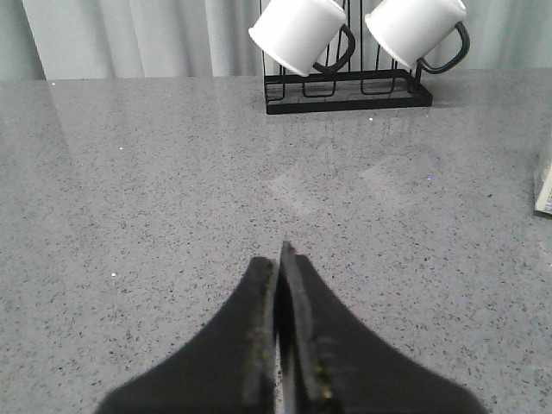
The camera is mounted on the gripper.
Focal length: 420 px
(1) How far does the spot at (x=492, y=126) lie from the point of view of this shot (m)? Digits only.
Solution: 0.513
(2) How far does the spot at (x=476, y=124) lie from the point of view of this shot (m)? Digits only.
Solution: 0.519
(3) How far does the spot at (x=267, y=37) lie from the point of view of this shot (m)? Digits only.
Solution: 0.503
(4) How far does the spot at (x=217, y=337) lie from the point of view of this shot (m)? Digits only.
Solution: 0.076
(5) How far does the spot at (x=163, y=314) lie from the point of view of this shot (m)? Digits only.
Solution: 0.280
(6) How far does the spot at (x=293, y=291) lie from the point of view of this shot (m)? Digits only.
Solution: 0.095
